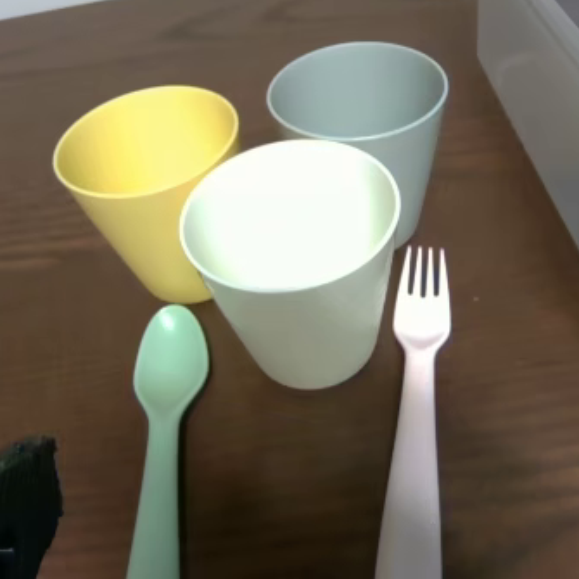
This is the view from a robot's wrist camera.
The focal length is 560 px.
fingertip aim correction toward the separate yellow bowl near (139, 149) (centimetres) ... 8.6 to the left / 0.5 up
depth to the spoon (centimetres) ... 24.8
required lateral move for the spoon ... left
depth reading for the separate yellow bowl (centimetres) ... 27.0
